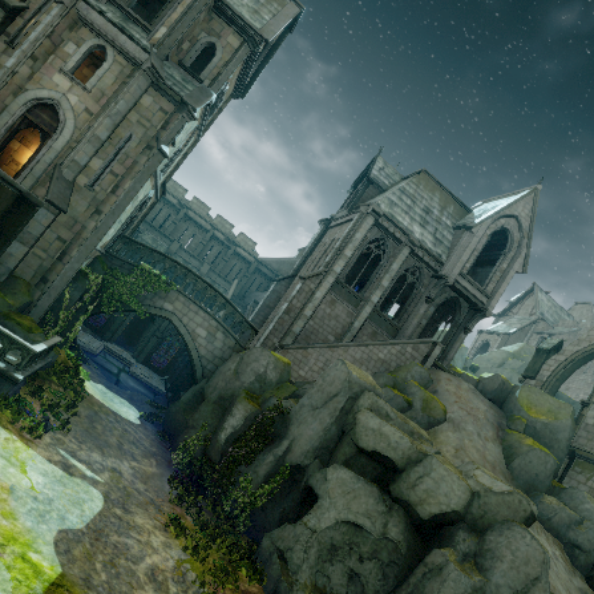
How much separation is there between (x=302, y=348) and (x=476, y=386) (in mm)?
11023

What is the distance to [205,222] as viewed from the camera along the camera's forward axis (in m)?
43.5

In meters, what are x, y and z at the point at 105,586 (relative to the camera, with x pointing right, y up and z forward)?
(-4.33, -6.52, 9.30)

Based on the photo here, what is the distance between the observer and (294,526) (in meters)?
14.0

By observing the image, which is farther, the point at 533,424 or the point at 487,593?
the point at 533,424

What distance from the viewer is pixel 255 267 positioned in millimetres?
45427

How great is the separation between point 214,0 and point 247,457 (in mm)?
21500

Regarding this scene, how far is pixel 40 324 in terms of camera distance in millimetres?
17215

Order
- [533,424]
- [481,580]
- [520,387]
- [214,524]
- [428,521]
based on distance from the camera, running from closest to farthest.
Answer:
1. [481,580]
2. [428,521]
3. [214,524]
4. [533,424]
5. [520,387]

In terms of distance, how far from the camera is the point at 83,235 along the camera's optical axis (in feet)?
56.8

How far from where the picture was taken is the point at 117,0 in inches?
696

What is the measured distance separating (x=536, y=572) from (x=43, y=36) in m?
25.5

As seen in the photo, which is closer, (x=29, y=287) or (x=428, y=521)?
(x=428, y=521)

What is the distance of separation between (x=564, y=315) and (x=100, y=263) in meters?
68.6

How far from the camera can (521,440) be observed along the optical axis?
23.1 m

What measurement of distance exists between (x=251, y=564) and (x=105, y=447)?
6809 millimetres

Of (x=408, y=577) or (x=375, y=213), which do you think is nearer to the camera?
(x=408, y=577)

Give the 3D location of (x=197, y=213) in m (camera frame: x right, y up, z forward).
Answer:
(-10.41, 8.66, 43.05)

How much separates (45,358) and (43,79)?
1150cm

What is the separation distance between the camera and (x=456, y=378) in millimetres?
26993

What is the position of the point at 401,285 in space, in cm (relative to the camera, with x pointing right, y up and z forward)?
(851, 101, 3605)

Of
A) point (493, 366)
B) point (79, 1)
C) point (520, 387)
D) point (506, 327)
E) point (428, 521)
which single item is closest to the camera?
point (428, 521)

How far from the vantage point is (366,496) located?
1478cm
